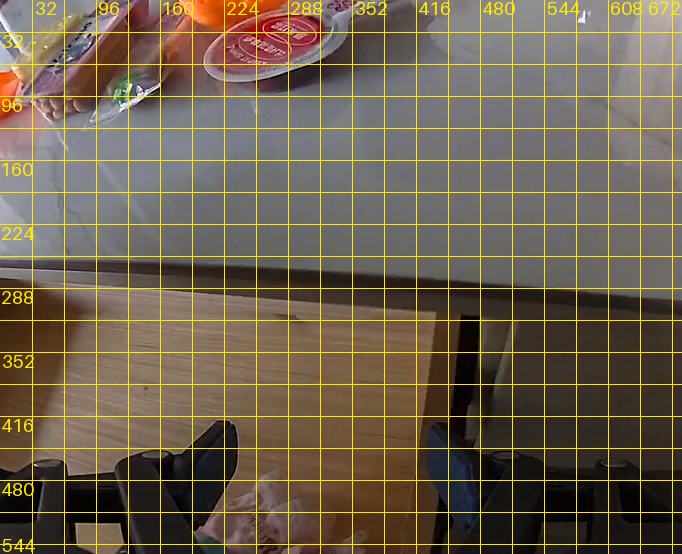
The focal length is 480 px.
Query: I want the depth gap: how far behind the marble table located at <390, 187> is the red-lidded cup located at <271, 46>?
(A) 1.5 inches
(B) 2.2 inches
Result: (A)
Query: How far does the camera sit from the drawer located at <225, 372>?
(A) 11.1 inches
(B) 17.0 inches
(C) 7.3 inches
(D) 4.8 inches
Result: (A)
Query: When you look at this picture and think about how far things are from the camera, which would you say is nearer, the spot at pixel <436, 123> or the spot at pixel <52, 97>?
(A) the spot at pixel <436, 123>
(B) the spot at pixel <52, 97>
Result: (A)
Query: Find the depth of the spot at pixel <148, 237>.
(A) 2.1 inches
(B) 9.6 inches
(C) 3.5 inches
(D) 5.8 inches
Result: (D)
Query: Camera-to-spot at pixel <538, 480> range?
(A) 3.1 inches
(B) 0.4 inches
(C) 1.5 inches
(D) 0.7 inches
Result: (A)
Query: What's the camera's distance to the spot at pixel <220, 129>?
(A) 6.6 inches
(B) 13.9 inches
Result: (A)
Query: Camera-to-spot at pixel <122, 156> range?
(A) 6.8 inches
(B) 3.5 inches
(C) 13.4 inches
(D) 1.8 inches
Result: (A)
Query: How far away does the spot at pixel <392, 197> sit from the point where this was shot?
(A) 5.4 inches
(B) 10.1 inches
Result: (A)
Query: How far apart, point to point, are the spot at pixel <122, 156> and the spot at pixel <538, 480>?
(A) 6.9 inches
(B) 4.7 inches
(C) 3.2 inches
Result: (A)
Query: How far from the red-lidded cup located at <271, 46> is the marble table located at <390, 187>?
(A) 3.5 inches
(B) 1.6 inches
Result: (A)
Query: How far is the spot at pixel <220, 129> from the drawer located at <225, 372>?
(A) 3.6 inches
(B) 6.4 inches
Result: (B)
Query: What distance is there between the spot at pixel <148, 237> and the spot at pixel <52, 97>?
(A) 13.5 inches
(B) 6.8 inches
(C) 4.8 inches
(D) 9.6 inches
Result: (C)
